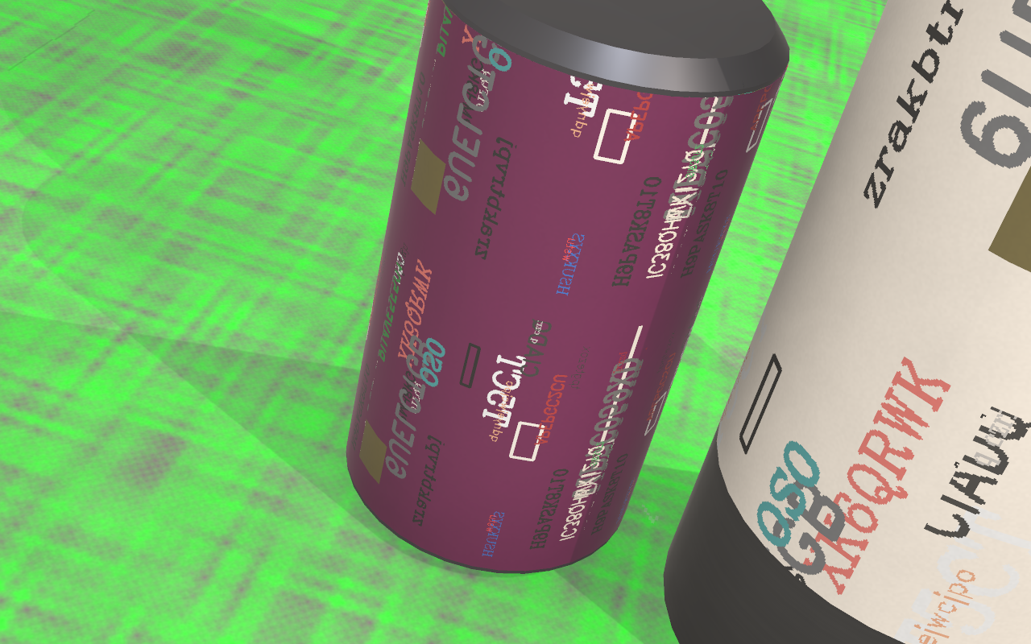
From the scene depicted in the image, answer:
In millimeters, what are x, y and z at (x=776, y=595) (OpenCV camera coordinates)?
(49, 51, 243)

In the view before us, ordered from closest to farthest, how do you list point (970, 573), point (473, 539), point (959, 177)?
point (959, 177) < point (970, 573) < point (473, 539)

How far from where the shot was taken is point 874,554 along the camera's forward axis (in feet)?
0.736

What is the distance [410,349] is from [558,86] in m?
0.067

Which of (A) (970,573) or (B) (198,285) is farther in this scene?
(B) (198,285)

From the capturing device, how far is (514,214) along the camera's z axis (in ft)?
0.734

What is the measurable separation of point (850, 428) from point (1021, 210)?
0.164ft

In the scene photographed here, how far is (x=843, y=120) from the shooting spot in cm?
22.6

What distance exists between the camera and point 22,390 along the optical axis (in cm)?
29.2

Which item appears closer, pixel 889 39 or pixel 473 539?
pixel 889 39

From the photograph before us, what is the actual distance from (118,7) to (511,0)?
0.288m

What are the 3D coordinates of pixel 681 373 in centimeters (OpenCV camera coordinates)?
(4.5, 1.4, 35.2)

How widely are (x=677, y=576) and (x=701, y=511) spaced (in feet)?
0.061

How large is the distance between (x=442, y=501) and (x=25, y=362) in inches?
4.28

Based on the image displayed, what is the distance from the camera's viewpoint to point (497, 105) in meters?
0.216

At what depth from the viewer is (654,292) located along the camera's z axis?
0.774ft

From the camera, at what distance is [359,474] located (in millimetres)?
280

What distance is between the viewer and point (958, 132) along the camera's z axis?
19.2cm

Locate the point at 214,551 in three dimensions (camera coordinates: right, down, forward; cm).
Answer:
(-6.2, 4.7, 26.6)

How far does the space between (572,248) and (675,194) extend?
0.066 ft

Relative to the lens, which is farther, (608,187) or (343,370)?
(343,370)

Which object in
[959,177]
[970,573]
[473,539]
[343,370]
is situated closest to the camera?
[959,177]

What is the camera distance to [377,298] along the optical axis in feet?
0.863
